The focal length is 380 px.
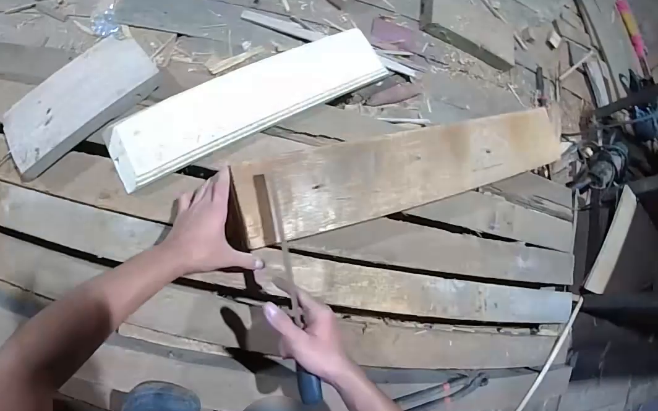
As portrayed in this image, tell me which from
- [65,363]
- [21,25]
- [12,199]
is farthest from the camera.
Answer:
[21,25]

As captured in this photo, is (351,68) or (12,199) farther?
(351,68)

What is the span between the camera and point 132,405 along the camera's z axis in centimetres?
43.0

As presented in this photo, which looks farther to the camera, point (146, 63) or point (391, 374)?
point (391, 374)

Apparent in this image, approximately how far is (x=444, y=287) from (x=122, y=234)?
1.750ft

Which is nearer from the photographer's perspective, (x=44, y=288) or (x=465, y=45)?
(x=44, y=288)

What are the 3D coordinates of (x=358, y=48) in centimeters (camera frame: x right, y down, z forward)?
(5.9, -27.8, 64.0)

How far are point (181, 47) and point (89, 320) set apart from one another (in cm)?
58.0

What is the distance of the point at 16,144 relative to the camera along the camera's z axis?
387mm

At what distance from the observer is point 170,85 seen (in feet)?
1.725

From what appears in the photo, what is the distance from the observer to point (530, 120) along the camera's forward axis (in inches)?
26.34

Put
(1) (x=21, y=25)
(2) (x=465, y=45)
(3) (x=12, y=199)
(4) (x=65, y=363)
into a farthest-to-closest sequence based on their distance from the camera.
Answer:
(2) (x=465, y=45)
(1) (x=21, y=25)
(3) (x=12, y=199)
(4) (x=65, y=363)

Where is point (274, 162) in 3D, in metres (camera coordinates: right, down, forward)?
(-0.072, -0.056, 0.498)

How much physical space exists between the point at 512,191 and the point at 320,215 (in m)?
0.459

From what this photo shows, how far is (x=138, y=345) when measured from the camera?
48.9 centimetres

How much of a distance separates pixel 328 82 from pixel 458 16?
0.510 metres

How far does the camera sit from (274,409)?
49.8 centimetres

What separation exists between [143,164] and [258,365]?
37.2 cm

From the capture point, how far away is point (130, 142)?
1.551 ft

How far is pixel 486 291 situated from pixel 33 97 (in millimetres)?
842

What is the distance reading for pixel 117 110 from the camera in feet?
1.566

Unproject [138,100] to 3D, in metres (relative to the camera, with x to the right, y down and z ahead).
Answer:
(-0.282, -0.158, 0.501)

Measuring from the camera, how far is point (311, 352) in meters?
0.411
